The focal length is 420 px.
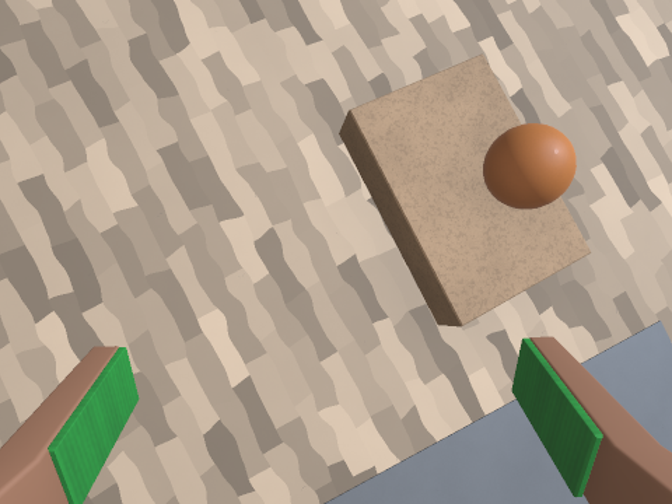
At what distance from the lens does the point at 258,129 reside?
0.827 feet

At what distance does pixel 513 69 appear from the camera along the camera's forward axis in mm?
288

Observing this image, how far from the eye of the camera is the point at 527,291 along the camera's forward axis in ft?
0.876

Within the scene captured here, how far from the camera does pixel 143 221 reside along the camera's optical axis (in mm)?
234

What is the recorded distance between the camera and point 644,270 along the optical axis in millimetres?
283

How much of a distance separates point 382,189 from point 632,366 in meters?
0.196

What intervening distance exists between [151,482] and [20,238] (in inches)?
5.73

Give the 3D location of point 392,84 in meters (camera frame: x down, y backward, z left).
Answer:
(-0.107, -0.271, -0.036)

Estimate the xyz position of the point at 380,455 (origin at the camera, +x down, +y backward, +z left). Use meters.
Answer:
(0.114, -0.238, -0.024)

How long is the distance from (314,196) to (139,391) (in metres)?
0.143

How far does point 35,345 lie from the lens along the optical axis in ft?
0.710

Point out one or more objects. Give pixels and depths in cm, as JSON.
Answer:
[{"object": "box", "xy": [448, 196], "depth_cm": 23.1}, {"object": "ball", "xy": [529, 165], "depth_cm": 19.8}]

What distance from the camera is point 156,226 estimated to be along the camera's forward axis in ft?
0.770

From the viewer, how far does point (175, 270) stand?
0.233 m
